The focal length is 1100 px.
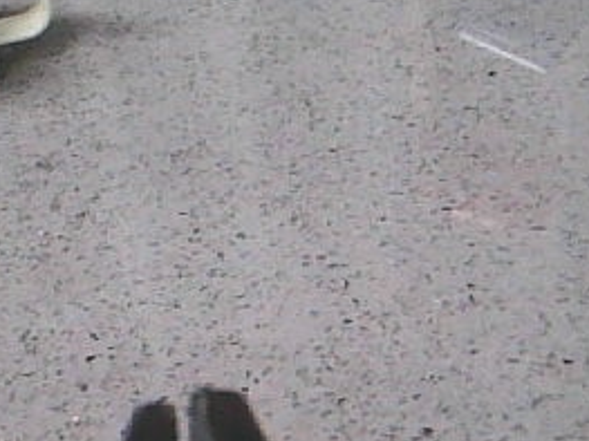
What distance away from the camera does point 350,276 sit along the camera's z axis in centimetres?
33.5

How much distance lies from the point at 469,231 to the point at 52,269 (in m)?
0.130

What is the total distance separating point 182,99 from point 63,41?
0.251 feet

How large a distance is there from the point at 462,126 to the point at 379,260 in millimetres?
76

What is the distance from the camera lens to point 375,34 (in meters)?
0.446

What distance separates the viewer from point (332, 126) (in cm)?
39.7

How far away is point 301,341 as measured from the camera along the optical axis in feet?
1.032

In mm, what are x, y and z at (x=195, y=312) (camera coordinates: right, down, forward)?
(-29, 27, 326)

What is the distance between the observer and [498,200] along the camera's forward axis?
1.176 feet

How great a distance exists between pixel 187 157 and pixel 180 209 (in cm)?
2.9

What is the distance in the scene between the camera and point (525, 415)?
291 mm

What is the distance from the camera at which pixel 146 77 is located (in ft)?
1.421

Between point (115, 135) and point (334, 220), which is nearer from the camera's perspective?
point (334, 220)

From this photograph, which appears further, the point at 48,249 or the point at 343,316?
the point at 48,249

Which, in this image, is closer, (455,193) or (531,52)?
(455,193)

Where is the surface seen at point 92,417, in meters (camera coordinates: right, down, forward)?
(-0.054, 0.053, 0.297)

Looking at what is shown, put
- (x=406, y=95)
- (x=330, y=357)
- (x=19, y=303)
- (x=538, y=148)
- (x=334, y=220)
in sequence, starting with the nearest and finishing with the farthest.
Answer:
(x=330, y=357), (x=19, y=303), (x=334, y=220), (x=538, y=148), (x=406, y=95)

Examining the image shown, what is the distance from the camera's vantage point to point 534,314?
318 millimetres

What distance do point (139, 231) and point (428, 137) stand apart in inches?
4.20

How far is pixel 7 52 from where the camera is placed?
0.456 meters

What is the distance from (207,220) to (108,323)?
5.4 cm

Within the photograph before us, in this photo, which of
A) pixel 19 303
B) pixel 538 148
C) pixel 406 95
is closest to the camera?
pixel 19 303

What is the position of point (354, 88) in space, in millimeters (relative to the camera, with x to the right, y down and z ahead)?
(22, -50, 416)
